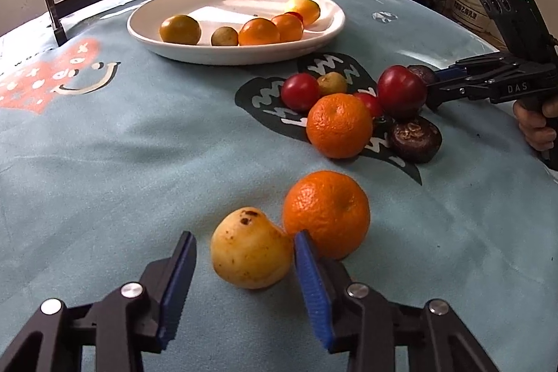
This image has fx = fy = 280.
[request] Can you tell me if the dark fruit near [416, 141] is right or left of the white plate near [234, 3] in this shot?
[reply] Right
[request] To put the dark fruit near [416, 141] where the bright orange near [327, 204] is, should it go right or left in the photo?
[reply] Left
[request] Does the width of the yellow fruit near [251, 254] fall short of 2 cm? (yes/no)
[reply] No
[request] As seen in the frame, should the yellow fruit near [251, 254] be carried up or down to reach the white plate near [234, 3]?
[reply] Up
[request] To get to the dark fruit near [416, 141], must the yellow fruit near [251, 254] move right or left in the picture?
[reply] Right
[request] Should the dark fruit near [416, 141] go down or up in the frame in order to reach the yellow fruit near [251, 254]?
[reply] Down
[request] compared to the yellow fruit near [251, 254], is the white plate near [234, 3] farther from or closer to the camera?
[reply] Farther
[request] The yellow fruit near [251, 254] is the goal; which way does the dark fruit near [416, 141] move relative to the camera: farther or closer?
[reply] Closer
